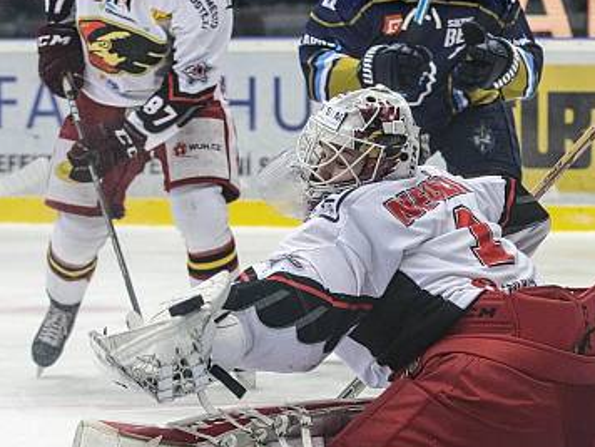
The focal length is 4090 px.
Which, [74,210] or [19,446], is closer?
[19,446]

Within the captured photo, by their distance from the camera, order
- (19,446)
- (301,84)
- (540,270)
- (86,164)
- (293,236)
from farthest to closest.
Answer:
(301,84), (540,270), (86,164), (19,446), (293,236)

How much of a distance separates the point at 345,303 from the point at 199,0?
4131mm

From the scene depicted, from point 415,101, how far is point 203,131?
1.85ft

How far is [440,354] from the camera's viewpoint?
6.24 m

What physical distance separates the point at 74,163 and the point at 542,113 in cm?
655

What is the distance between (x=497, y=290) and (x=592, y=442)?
12.9 inches

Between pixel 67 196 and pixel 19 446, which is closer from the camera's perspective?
pixel 19 446

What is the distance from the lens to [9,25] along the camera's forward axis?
1810 centimetres

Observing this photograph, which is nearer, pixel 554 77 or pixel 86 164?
pixel 86 164

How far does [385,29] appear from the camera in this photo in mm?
10268

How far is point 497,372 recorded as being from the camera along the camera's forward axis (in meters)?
6.12

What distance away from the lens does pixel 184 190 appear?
10310 mm

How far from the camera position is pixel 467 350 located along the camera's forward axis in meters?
6.19

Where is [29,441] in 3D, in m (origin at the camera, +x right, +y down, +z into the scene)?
(-0.55, 0.45, 8.45)

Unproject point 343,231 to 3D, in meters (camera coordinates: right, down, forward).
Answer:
(0.07, 0.01, 6.16)

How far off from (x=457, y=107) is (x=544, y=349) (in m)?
4.00

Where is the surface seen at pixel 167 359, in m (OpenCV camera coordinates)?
(-0.19, 0.20, 5.91)

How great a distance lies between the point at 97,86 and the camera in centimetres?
1052

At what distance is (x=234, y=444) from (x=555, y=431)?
0.49 meters

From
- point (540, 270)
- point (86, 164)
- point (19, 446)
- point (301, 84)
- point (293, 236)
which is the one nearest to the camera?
point (293, 236)

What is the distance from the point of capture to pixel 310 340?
6.11 metres

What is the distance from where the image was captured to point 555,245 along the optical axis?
626 inches
